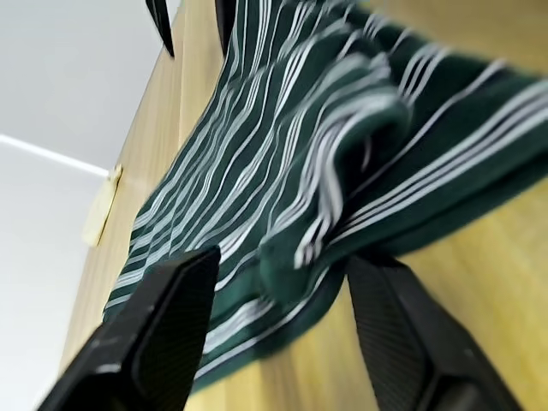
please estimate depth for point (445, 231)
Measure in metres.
0.089 metres
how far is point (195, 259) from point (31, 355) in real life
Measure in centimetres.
71.7 centimetres
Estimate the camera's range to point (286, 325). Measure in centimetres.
12.5 centimetres
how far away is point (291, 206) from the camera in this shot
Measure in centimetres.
11.6 centimetres
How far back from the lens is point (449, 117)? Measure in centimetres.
9.3 centimetres
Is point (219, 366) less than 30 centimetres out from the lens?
yes
